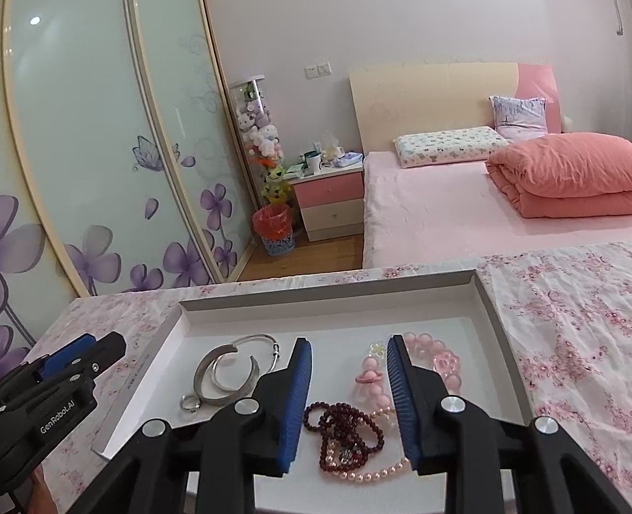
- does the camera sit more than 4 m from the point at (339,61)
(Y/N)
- N
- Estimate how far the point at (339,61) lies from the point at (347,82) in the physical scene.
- 0.17 m
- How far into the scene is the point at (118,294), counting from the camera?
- 0.50 m
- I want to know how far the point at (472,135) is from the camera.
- 1.63 m
